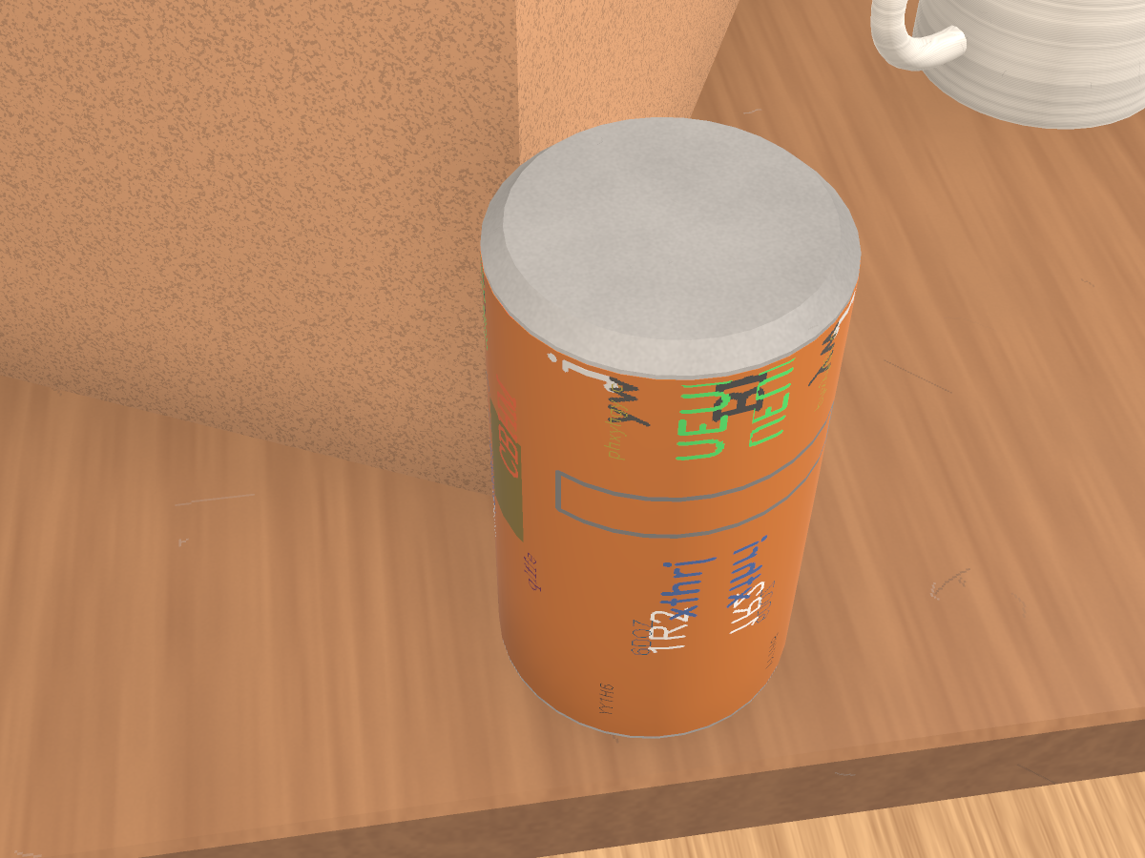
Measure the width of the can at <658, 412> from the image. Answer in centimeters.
6.3cm
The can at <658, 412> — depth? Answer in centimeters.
24.9cm
